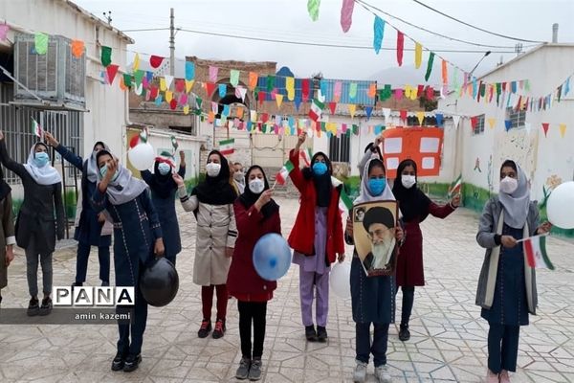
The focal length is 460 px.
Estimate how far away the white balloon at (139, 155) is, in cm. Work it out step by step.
Edge pixels: (141, 142), (141, 171)
Real span ≈ 25.6 cm
Apparent span = 171 − 142 = 29 px
Depth = focal length × real span / apparent span = 460 × 25.6 / 29 = 406.1 cm
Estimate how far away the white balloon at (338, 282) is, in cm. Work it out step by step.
Edge pixels: (344, 260), (344, 298)
Real span ≈ 33.2 cm
Apparent span = 298 − 260 = 38 px
Depth = focal length × real span / apparent span = 460 × 33.2 / 38 = 401.9 cm
